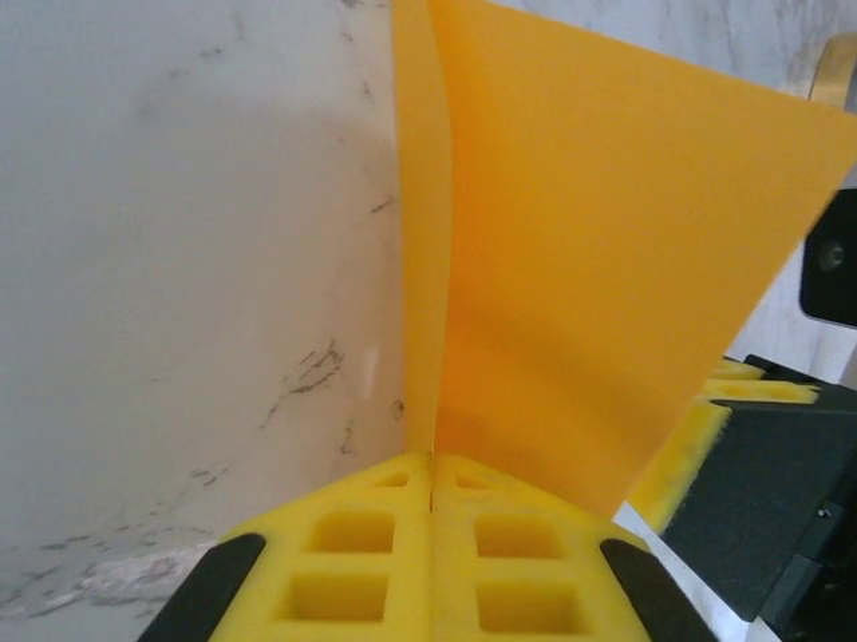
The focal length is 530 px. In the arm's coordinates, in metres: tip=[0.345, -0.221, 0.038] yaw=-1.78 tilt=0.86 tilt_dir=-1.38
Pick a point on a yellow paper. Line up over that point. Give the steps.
Yellow paper: pixel (635, 187)
Going straight down, the gripper lands at: (339, 435)
Gap right in the image ~ 0.029 m
Gap up in the image ~ 0.052 m
Image right, in the arm's axes = (cos(yaw), sin(yaw)) = (cos(-1.78), sin(-1.78)) = (-0.208, -0.978)
Image up, in the arm's axes = (-sin(yaw), cos(yaw)) = (0.978, -0.208)
Move = gap right * image right + gap up * image up = 0.029 * (-0.208, -0.978) + 0.052 * (0.978, -0.208) = (0.045, -0.039) m
New position = tip + move = (0.345, -0.221) + (0.045, -0.039) = (0.390, -0.260) m
Length of the move = sqrt(0.045**2 + (-0.039)**2) = 0.060 m
Lined up already (within 0.02 m)? 0.060 >= 0.02, so no
